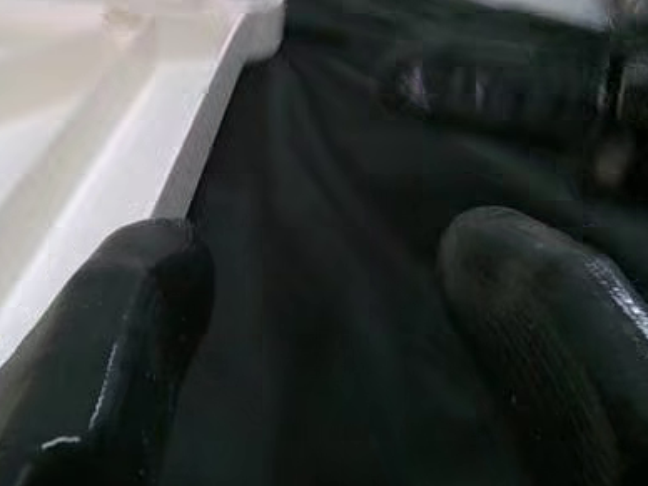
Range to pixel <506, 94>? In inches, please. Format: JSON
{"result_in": 7.5}
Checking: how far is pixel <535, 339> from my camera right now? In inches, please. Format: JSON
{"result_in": 3.0}
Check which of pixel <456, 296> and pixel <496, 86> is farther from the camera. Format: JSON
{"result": "pixel <496, 86>"}
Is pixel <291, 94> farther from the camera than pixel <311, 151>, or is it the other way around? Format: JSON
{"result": "pixel <291, 94>"}
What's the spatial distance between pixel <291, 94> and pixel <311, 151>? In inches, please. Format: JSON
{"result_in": 2.6}
